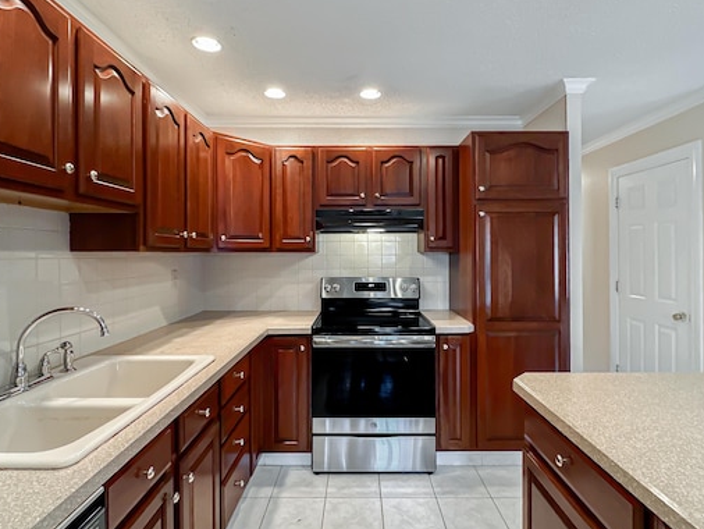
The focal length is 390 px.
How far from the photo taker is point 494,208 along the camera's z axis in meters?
2.42

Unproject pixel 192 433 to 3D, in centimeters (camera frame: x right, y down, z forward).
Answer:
(-57, 60, 144)

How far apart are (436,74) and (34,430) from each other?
7.90ft

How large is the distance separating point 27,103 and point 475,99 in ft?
7.94

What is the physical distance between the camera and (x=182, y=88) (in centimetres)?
246

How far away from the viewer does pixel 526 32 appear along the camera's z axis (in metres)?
1.80

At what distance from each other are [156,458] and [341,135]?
2501 mm

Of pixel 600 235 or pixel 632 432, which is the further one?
pixel 600 235

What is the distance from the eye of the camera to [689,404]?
112 centimetres

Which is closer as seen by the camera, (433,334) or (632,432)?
(632,432)

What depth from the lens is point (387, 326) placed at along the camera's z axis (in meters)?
2.56

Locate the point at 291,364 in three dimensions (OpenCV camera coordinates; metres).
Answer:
(-0.38, 0.62, 2.51)

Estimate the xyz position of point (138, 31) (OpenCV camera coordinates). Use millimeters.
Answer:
(-1002, -1099, 1804)

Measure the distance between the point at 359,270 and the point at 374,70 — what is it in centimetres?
147

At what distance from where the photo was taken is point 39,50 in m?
1.08

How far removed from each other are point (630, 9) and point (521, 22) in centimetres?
44

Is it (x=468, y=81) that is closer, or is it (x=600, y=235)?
(x=468, y=81)

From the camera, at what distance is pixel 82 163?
1.25 metres

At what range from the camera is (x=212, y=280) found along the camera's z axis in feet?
10.3

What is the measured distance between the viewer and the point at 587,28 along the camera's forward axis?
175 cm

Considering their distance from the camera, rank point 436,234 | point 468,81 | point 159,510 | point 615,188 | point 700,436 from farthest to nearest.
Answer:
point 615,188, point 436,234, point 468,81, point 159,510, point 700,436

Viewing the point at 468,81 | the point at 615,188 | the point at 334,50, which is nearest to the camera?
the point at 334,50

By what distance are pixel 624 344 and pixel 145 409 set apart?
146 inches
